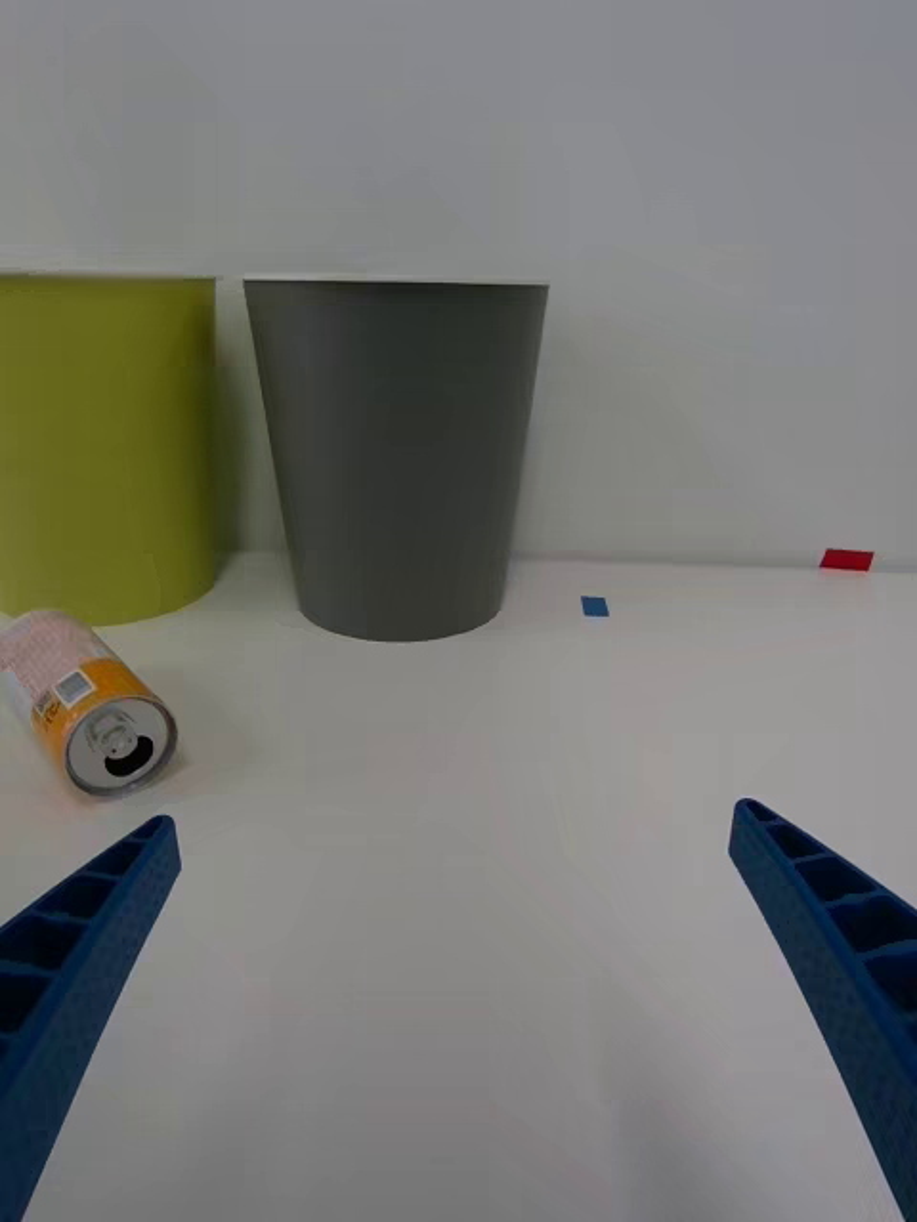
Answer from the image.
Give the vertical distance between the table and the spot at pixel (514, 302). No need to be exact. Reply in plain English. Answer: Its height is 22 cm.
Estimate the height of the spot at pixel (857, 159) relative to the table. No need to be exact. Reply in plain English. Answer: Its height is 32 cm.
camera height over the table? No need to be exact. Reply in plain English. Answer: It's 22 cm up.
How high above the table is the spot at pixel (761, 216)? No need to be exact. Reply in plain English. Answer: Its height is 28 cm.
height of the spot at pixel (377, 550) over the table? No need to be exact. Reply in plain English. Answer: Its height is 7 cm.
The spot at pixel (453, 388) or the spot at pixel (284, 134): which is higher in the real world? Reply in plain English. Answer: The spot at pixel (284, 134) is higher.
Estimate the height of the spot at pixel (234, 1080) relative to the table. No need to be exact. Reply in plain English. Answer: Its height is 0 cm.
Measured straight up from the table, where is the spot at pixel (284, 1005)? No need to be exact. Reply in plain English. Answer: It's 0 cm up.
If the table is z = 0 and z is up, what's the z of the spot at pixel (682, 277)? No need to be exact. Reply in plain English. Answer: It's 24 cm up.
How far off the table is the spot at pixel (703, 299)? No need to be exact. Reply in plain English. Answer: Its height is 22 cm.
